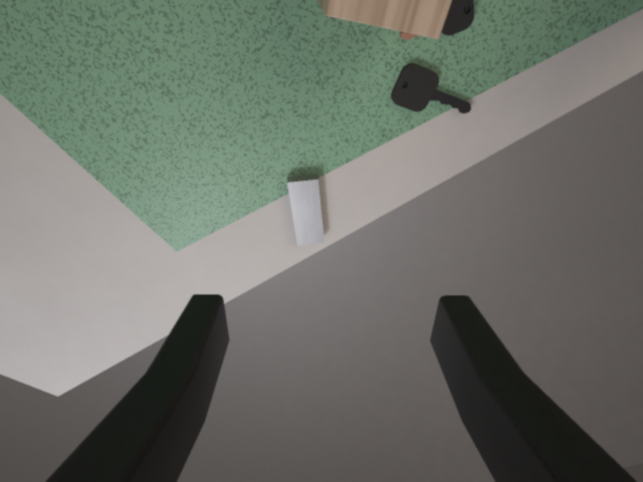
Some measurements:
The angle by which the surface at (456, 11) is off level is 0°.
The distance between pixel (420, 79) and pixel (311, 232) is 14 cm.
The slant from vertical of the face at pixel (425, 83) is 90°.
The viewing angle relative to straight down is 39°.
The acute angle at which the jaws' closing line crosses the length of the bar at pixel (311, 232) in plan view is 84°.
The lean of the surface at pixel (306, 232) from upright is 90°.
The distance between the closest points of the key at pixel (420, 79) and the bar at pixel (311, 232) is 7 cm.
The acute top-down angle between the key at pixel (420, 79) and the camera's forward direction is 66°.
